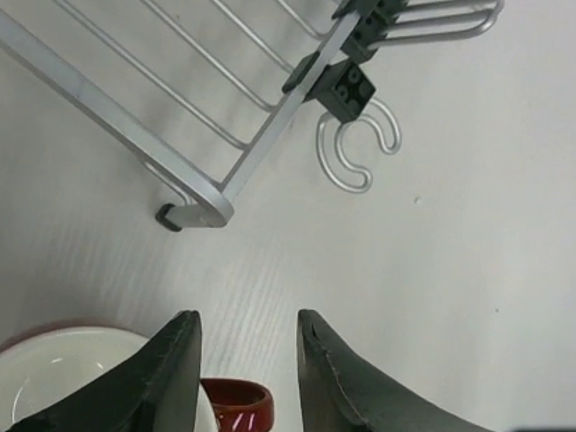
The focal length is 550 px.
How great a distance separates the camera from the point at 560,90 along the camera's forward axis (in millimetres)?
422

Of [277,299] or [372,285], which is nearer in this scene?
[277,299]

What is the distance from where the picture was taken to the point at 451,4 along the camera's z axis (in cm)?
25.8

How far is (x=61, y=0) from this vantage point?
0.269 m

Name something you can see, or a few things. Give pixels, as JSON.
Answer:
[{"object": "rack", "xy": [196, 204]}]

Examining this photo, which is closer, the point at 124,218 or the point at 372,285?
the point at 124,218

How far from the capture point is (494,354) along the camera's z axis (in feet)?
1.305

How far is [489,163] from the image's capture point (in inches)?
15.48

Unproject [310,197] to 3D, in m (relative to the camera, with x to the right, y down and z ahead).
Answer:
(0.013, -0.010, 0.332)

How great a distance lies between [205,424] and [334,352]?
0.440ft

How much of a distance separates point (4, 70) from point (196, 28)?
0.102 meters

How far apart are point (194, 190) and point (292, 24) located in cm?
16.7

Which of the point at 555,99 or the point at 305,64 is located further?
the point at 555,99

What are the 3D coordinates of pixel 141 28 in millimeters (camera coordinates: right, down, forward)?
(-78, -99, 287)

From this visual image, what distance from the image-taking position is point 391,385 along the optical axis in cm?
9.2

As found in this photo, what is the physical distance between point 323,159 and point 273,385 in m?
0.143

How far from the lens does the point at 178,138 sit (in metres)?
0.296

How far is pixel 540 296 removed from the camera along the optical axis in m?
0.417
